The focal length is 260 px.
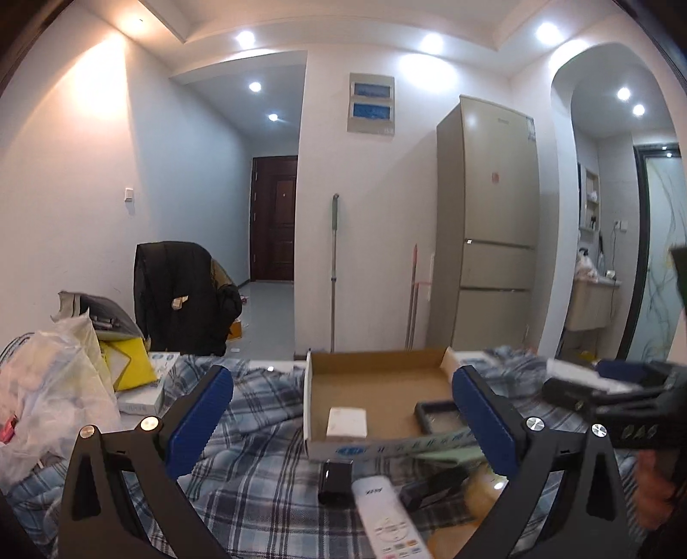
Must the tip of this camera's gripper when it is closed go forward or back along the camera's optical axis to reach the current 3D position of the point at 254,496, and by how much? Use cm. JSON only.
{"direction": "forward", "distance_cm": 5.2}

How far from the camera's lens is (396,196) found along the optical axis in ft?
5.418

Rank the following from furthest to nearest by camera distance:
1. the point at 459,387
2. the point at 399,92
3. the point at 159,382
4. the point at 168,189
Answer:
the point at 168,189
the point at 399,92
the point at 159,382
the point at 459,387

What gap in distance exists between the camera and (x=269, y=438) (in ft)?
0.881

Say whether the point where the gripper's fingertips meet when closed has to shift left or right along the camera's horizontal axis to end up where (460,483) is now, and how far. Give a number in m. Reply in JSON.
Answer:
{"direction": "right", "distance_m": 0.115}

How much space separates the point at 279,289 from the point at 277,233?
3.149 ft

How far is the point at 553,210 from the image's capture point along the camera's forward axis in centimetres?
128.8

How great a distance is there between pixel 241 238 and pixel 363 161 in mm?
2918

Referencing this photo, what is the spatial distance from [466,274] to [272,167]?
384.1 centimetres

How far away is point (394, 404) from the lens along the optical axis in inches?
13.69

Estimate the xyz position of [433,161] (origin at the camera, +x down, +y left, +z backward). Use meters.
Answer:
(-0.888, -0.618, -1.594)

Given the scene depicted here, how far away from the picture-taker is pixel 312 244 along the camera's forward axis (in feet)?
5.636

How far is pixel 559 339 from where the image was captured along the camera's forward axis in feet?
4.762

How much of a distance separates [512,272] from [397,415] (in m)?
1.312

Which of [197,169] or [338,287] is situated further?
[197,169]

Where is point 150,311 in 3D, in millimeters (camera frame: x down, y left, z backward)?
(115, 1054, -1161)

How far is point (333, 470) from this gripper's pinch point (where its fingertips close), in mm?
160

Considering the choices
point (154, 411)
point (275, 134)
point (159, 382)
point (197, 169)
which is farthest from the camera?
point (275, 134)

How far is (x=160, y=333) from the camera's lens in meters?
1.214

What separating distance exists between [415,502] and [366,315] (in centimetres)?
163.7

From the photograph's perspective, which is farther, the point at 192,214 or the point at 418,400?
the point at 192,214

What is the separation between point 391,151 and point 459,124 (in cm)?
54.5

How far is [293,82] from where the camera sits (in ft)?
6.462

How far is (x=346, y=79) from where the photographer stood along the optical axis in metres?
1.448

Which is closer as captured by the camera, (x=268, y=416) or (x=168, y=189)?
(x=268, y=416)

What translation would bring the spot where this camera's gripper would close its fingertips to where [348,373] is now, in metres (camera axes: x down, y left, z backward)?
(0.102, -0.008, -0.289)

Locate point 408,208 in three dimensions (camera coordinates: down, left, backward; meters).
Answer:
(-0.544, -0.438, -1.668)
